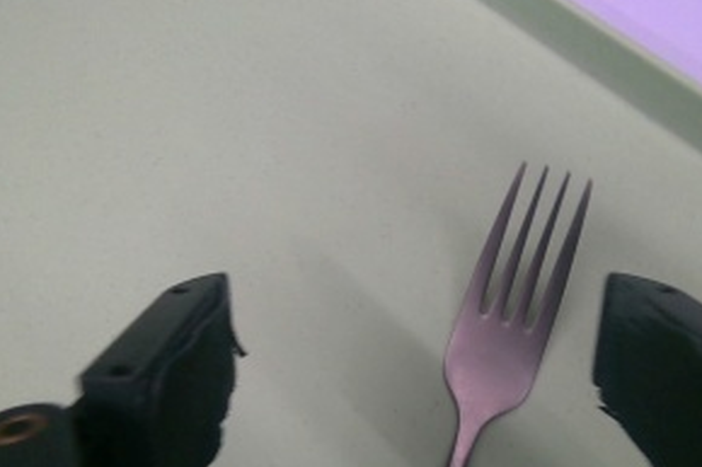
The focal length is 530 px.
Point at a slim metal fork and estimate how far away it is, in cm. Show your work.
Pixel: (497, 347)
Opposite edges: (446, 354), (534, 382)
Apparent size = sqrt((534 - 446)^2 + (382 - 354)^2) = 92 px
Actual size ≈ 2.4 cm
Depth = focal length * actual size / apparent size = 530 * 2.4 / 92 = 13.8 cm
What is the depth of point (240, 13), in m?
0.190
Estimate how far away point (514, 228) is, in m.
0.152
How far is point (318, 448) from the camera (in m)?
0.142
